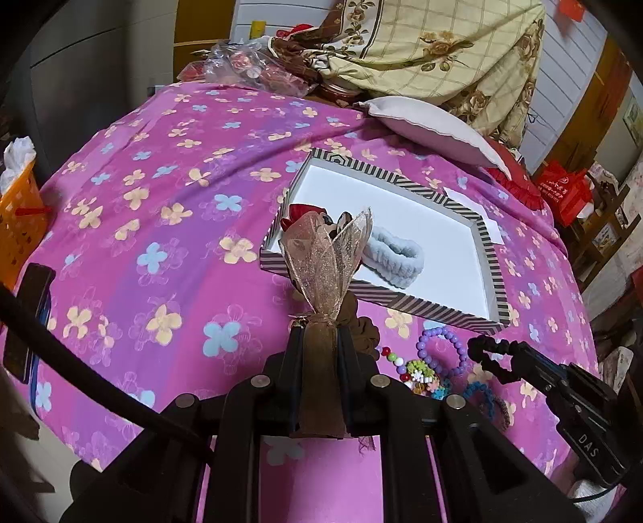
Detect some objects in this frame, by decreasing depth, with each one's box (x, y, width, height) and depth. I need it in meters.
- white pillow: [359, 96, 152, 84]; 0.448 m
- purple bead bracelet: [416, 327, 51, 51]; 0.252 m
- striped box lid: [259, 148, 251, 187]; 0.248 m
- blue bead bracelet: [462, 381, 33, 39]; 0.237 m

